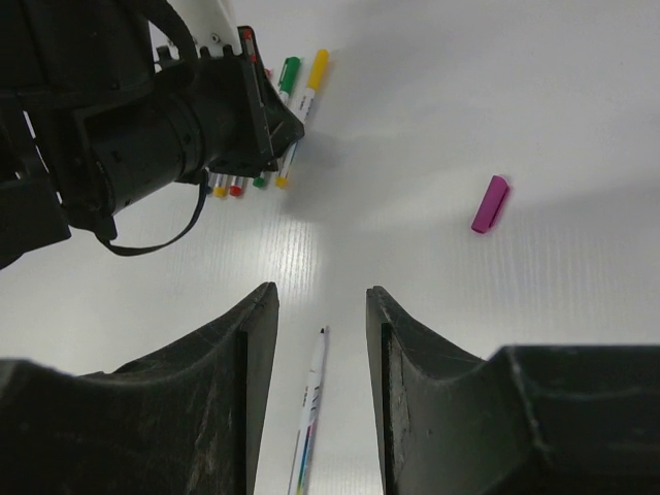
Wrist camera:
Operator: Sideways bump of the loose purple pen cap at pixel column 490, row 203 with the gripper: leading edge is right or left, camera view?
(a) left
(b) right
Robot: (b) right
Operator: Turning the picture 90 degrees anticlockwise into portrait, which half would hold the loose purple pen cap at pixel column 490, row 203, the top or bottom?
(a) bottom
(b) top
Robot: (b) top
